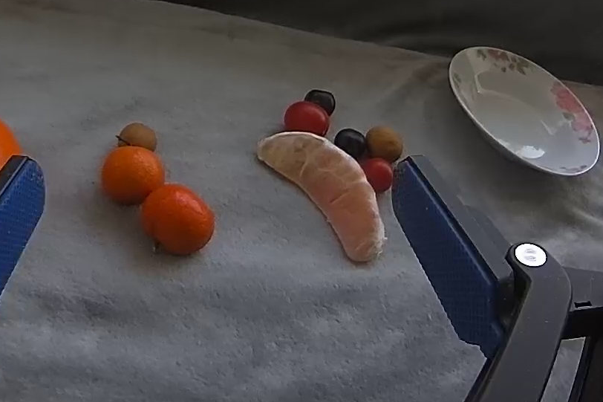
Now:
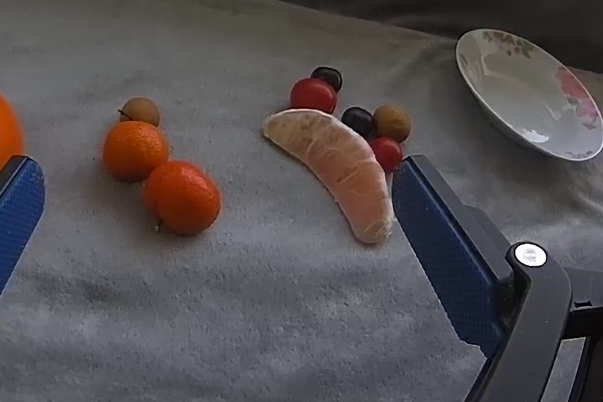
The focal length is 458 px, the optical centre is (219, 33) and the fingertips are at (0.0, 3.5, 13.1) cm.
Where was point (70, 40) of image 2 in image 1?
[71, 67]
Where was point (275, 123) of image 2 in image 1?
[268, 146]
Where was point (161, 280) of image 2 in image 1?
[158, 299]
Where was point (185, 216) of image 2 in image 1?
[181, 237]
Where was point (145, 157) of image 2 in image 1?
[143, 181]
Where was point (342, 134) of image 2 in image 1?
[334, 156]
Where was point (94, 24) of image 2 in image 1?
[94, 51]
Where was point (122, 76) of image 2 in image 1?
[121, 102]
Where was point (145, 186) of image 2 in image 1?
[143, 209]
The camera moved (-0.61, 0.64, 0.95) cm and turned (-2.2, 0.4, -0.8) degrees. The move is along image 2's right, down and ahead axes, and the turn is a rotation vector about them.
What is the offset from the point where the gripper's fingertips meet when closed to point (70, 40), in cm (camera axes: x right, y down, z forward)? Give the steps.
Same point in image 1: (71, 67)
Lens distortion: small
Without the rotation = (71, 67) rotated by (2.2, -0.4, 0.8) degrees = (67, 47)
Parallax in y = 47 - 40 = 7 px, too small to triangulate
Depth by eye ≈ 33.9 cm
Right of the camera ≈ -11.4 cm
Down from the camera ≈ 0.6 cm
Offset = (right, down, depth) - fingertips = (-11.4, 0.6, 33.9) - (0.0, 3.5, 13.1) = (-11.4, -2.9, 20.8) cm
Would the fingertips close on that exact spot? no
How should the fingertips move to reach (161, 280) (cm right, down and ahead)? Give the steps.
Same point in image 1: (158, 299)
Lens distortion: too large to triangulate
Depth by eye ≈ 20.2 cm
Right of the camera ≈ -2.9 cm
Down from the camera ≈ 12.2 cm
Offset = (right, down, depth) - fingertips = (-2.9, 12.2, 20.2) - (0.0, 3.5, 13.1) = (-2.9, 8.7, 7.1) cm
Would the fingertips close on that exact spot? no
